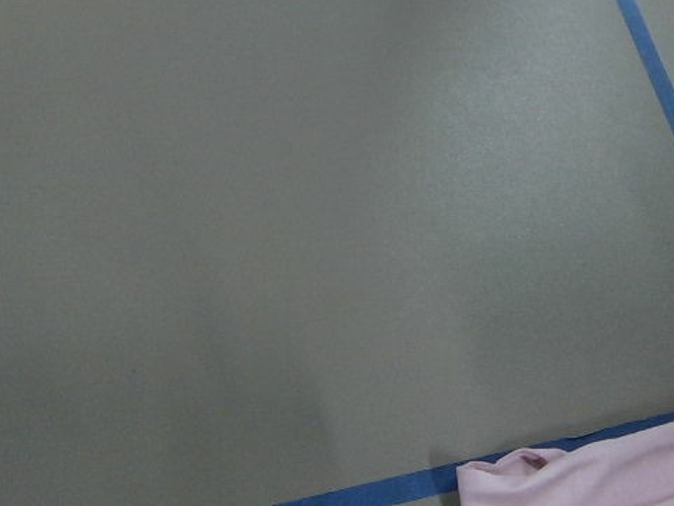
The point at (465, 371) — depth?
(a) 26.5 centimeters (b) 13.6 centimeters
a
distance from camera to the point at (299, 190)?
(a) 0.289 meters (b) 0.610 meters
a
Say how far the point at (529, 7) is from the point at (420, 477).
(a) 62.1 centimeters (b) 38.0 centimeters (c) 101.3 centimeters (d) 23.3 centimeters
d
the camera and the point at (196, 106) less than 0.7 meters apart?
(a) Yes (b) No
a
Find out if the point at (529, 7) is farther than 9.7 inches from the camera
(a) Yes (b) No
a
